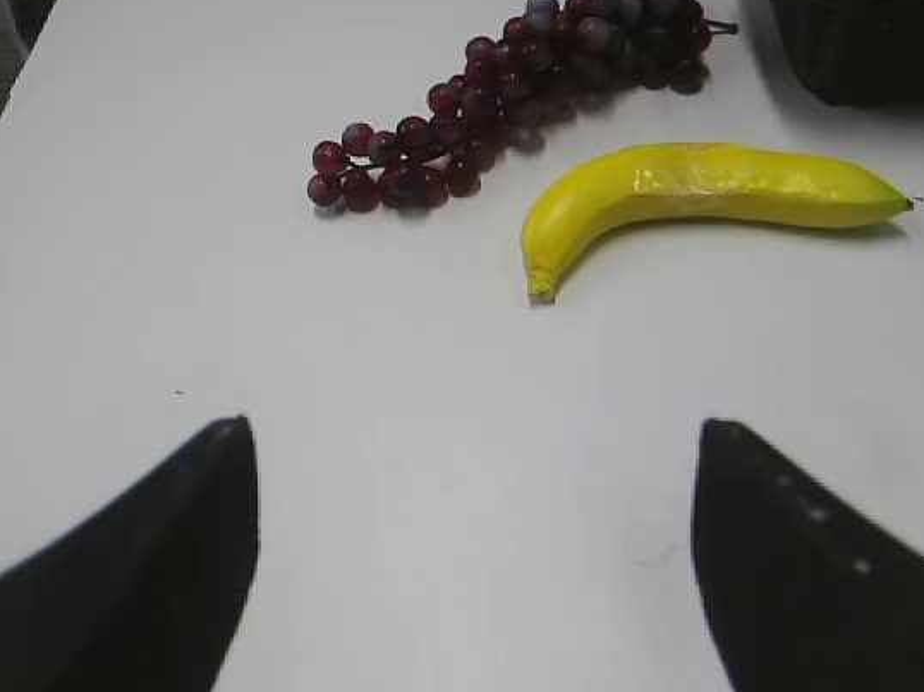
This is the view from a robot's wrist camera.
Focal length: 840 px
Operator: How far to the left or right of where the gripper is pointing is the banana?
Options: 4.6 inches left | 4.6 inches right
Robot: 4.6 inches right
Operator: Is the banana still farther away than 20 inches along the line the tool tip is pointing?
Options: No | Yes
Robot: No
